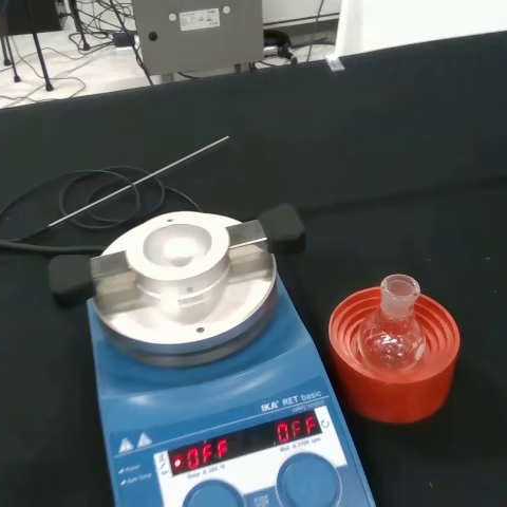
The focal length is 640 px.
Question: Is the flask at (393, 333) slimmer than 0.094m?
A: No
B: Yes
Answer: B

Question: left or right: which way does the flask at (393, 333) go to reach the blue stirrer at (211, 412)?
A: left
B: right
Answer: A

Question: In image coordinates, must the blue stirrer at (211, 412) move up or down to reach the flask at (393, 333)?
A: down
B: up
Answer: B

